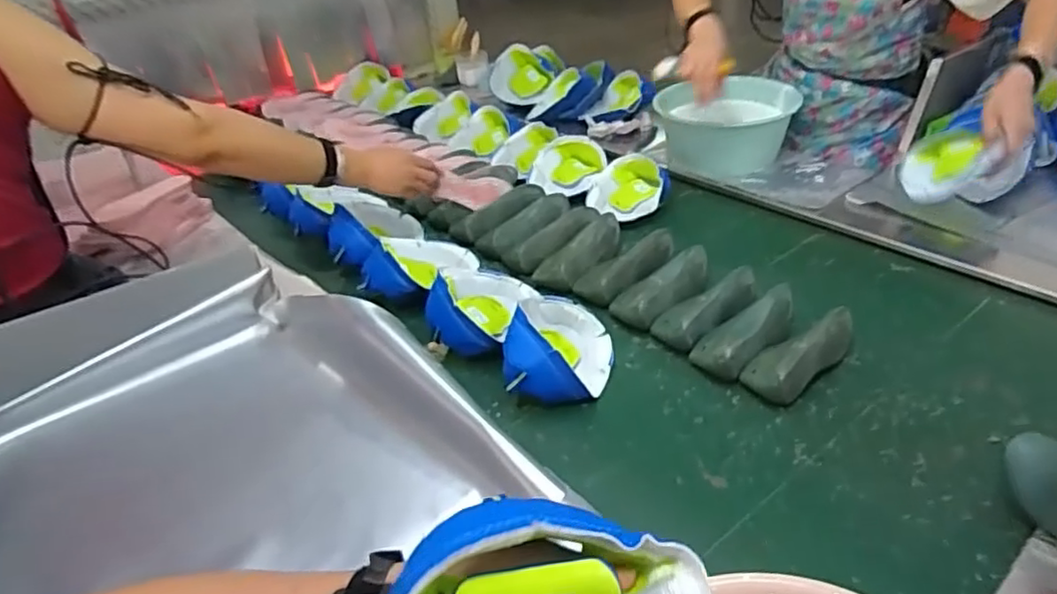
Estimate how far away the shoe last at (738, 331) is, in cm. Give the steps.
Opposite edges: (699, 369), (790, 291)
Real span ≈ 17.5 cm
Span in the image = √((790 - 699)² + (369 - 291)²) = 120 px
Focal length ≈ 650 px
Depth = focal length × real span / span in the image = 650 × 17.5 / 120 = 94.8 cm
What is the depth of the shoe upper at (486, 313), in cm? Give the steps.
Opposite edges: (502, 273), (452, 352)
Real span ≈ 14.2 cm
Span in the image = √((502 - 452)² + (352 - 273)²) = 93 px
Depth = focal length × real span / span in the image = 650 × 14.2 / 93 = 99.2 cm
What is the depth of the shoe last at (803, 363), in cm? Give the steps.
Opposite edges: (752, 393), (849, 312)
Real span ≈ 17.6 cm
Span in the image = √((849 - 752)² + (393 - 312)²) = 126 px
Depth = focal length × real span / span in the image = 650 × 17.6 / 126 = 90.8 cm
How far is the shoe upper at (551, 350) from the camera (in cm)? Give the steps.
Opposite edges: (502, 350), (613, 350)
Real span ≈ 15.6 cm
Span in the image = 613 - 502 = 111 px
Depth = focal length × real span / span in the image = 650 × 15.6 / 111 = 91.4 cm
